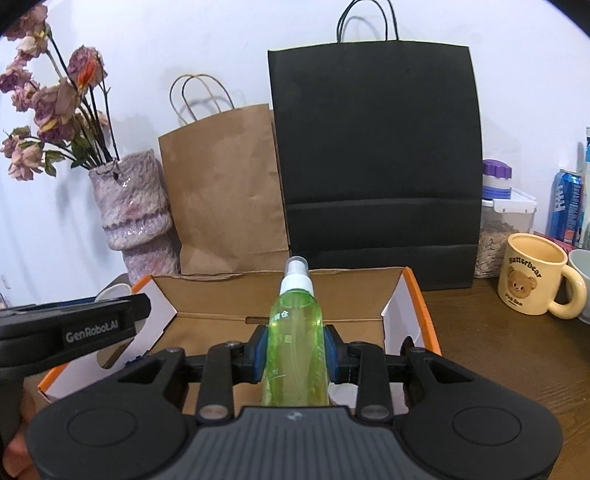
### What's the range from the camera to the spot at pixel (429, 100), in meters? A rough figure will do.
0.25 m

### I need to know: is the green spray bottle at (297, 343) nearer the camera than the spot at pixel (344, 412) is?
no

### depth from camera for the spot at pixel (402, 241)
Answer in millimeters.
330 mm

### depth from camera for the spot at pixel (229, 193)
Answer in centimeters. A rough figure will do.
38 cm

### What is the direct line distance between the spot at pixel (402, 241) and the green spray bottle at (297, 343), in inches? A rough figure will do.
10 in

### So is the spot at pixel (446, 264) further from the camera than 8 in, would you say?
yes

